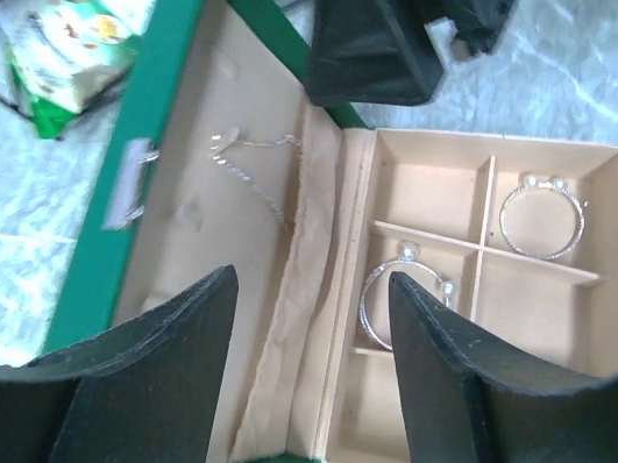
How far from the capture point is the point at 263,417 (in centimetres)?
25.0

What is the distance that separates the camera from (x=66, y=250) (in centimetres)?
42.6

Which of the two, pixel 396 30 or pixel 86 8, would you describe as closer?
pixel 396 30

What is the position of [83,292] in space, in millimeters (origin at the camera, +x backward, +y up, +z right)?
(-153, -20, -74)

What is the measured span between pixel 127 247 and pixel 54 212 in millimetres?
340

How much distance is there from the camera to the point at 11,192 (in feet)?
1.508

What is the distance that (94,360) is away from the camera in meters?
0.078

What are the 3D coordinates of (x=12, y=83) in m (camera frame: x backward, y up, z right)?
(-0.422, 0.136, -0.271)

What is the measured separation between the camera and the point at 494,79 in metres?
0.379

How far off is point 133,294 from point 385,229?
0.214 m

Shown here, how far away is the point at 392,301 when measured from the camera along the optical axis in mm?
139

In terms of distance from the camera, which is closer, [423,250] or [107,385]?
[107,385]

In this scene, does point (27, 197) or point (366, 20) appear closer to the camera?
point (366, 20)

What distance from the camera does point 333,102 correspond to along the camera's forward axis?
22.1 cm

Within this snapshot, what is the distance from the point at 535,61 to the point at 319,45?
26.7cm

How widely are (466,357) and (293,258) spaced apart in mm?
193

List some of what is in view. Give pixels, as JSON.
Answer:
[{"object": "fine silvery chain", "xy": [246, 177]}, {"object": "round silvery wire bangle", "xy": [540, 256]}]

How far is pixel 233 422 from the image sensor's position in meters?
0.230
